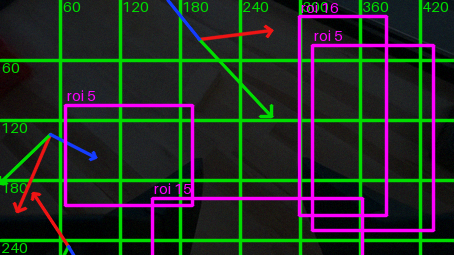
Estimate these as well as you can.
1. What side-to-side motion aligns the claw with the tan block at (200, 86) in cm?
Looks like 5.2 cm to the left.
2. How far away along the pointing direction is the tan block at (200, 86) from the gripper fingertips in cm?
Looks like 20.4 cm.
